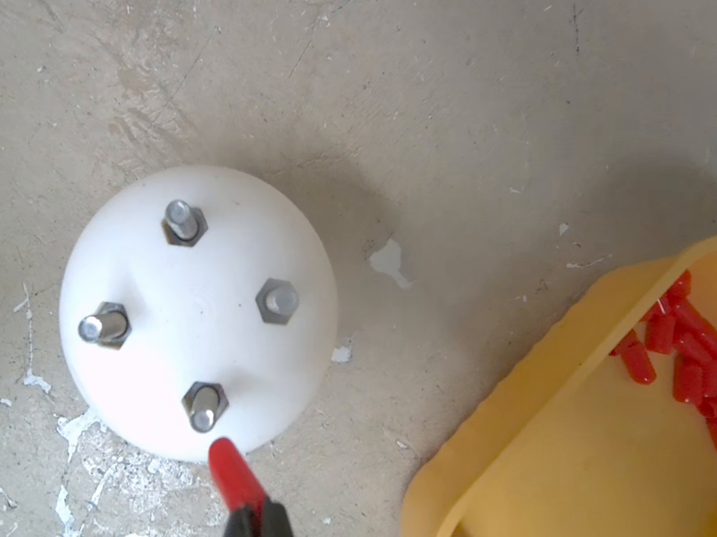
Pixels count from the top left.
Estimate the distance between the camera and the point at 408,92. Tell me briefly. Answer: It's about 29.3 cm away.
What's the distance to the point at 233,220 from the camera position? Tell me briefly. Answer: Its depth is about 15.3 cm.
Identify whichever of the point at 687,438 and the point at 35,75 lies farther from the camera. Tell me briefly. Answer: The point at 687,438, I'd say.
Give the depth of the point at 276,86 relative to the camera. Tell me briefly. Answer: About 26.8 cm.
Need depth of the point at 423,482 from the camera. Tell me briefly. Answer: Its depth is about 25.7 cm.
